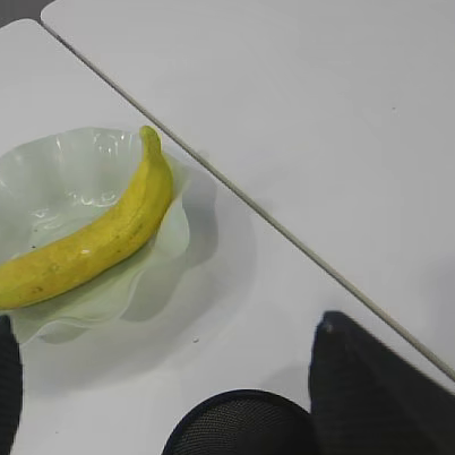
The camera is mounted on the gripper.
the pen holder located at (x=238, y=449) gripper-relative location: 4.6 centimetres to the right, then 18.2 centimetres down, then 13.4 centimetres forward
